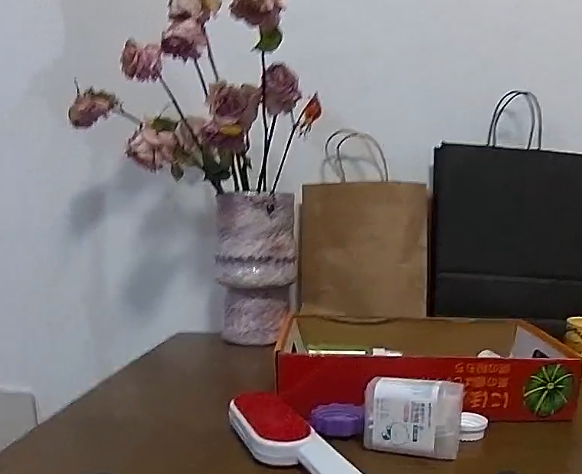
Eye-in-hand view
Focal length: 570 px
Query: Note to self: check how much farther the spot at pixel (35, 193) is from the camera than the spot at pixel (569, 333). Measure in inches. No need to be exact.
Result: 14 inches, approximately.
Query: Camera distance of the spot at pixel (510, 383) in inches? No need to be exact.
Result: Roughly 21 inches.
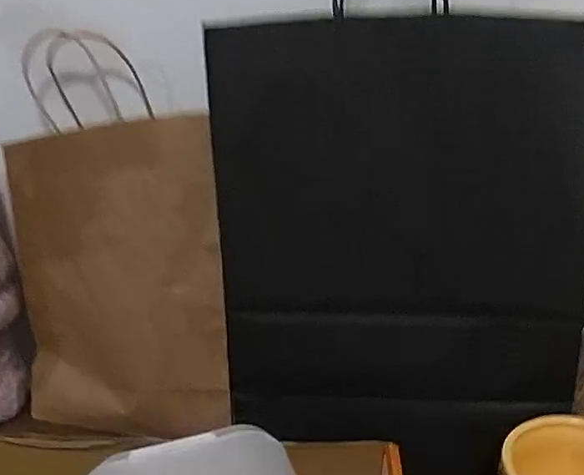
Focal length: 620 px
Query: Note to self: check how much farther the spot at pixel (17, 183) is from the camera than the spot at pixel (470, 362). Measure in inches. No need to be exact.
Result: 4 inches, approximately.
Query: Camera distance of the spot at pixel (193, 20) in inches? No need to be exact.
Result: Roughly 19 inches.
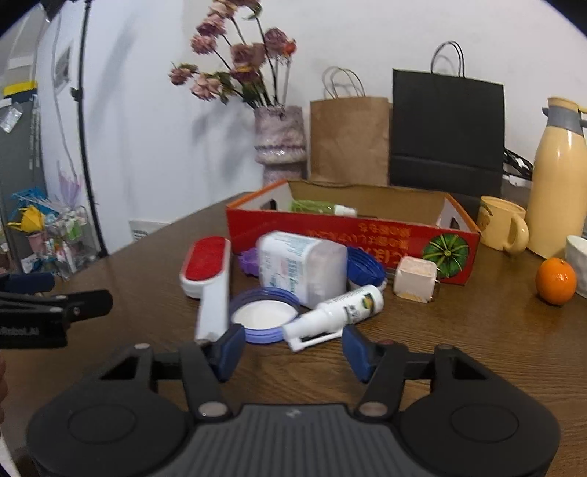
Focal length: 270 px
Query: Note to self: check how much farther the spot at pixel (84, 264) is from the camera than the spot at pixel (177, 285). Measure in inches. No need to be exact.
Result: 44 inches, approximately.
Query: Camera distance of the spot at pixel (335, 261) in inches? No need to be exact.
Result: Roughly 10 inches.
